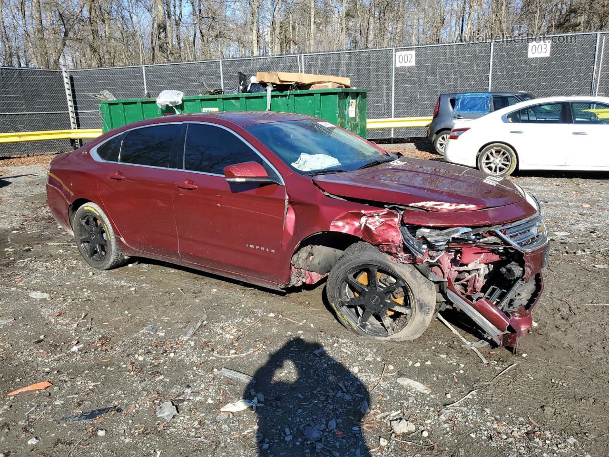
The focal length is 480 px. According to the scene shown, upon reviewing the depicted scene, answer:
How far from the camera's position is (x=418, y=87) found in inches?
656

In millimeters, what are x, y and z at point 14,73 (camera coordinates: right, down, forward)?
(-9688, -5165, 16141)

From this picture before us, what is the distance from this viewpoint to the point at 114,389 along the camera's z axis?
3.29 meters

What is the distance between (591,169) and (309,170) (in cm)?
731

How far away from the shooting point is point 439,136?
13.5 m

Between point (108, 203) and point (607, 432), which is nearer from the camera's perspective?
point (607, 432)

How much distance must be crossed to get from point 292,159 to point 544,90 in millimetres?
14936

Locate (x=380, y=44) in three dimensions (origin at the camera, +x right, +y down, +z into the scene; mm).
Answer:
(4828, -11656, 30594)

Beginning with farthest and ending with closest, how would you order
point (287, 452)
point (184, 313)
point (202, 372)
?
point (184, 313), point (202, 372), point (287, 452)

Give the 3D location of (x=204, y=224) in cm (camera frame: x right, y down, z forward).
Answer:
(-90, -4, 438)

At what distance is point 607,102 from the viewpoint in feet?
28.5

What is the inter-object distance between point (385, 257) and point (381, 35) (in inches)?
1198

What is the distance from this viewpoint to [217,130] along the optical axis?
4395 mm

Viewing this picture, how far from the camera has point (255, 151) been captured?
4.09 meters

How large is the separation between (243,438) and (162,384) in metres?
0.84

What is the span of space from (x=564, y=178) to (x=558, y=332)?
6944 millimetres

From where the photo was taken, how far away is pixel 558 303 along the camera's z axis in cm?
429

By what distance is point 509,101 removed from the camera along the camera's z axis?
40.7ft

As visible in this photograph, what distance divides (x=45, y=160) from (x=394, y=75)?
1192cm

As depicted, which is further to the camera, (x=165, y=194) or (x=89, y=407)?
(x=165, y=194)

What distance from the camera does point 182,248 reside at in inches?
182

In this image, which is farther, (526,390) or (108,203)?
(108,203)

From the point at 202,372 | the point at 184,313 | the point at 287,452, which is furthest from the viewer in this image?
the point at 184,313
